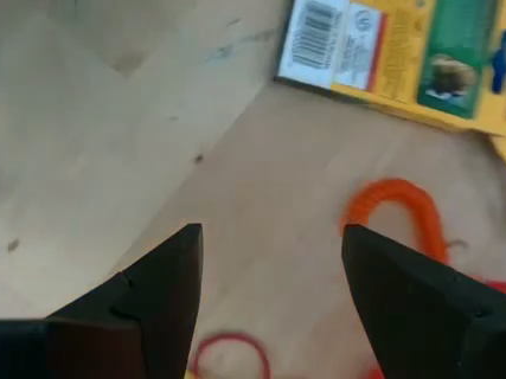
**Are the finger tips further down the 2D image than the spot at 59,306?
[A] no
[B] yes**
A

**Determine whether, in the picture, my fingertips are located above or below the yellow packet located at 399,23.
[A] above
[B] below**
B

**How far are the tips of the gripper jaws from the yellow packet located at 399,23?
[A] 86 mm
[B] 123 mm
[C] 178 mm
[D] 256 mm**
B

